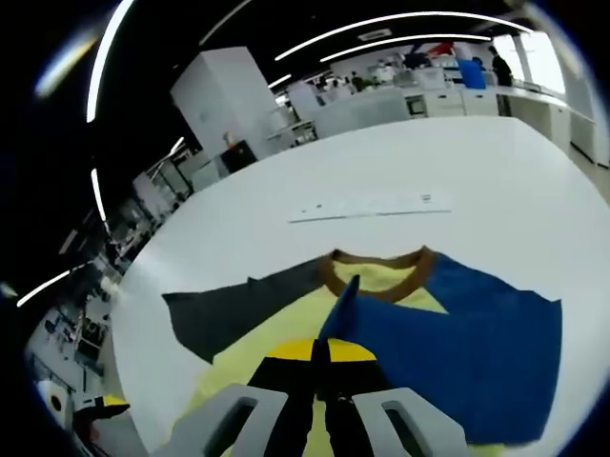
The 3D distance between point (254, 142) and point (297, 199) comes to 2414 mm.
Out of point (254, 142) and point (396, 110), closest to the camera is point (396, 110).
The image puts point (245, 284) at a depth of 313 mm.
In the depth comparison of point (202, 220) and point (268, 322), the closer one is point (268, 322).
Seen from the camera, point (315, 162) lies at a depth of 618 mm.
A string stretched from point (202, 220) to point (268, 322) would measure 665 mm.
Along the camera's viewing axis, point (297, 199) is 459 mm out.
